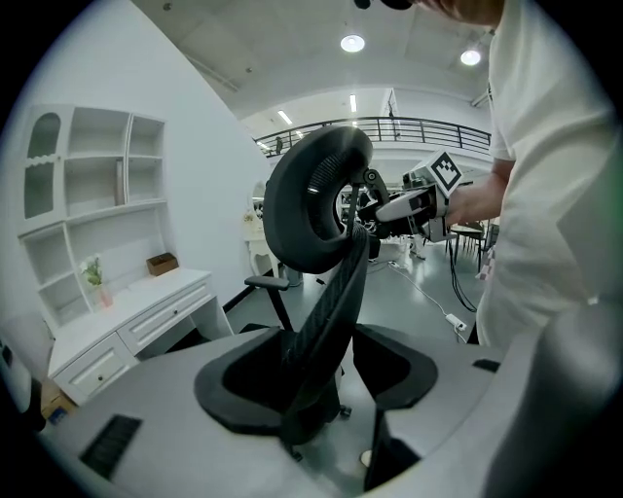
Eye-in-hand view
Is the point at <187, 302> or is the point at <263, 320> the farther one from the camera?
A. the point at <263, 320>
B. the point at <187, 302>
A
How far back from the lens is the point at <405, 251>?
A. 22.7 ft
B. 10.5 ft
B
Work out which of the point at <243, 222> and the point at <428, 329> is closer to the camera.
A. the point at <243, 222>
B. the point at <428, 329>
B
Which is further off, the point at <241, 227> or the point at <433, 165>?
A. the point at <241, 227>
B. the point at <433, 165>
A
